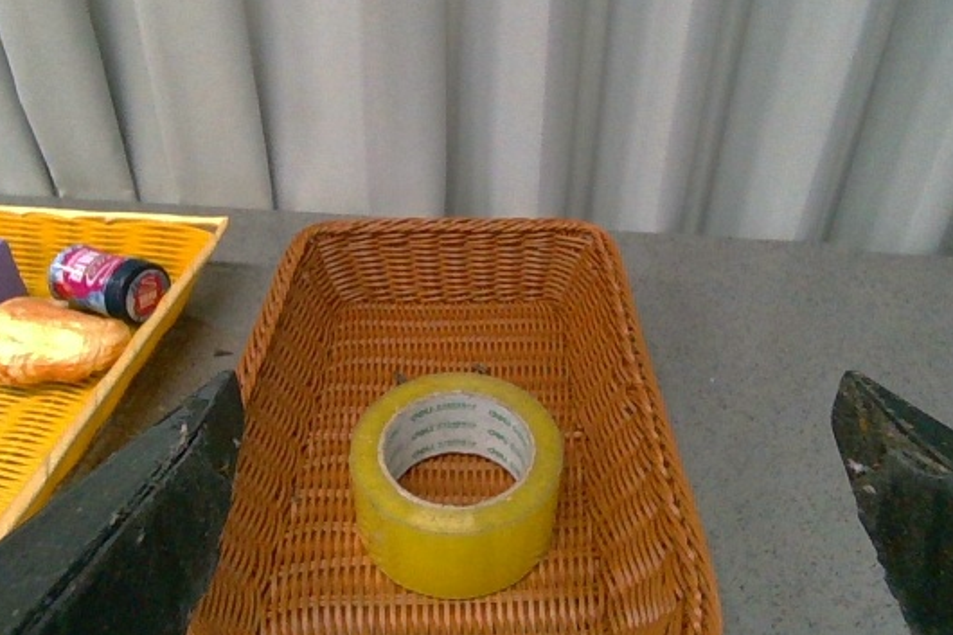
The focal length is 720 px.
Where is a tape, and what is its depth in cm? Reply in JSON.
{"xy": [446, 551], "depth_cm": 33.2}
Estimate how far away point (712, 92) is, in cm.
64.8
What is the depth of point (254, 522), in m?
0.36
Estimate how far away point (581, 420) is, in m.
0.45
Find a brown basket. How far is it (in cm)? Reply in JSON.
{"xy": [374, 301], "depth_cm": 56.7}
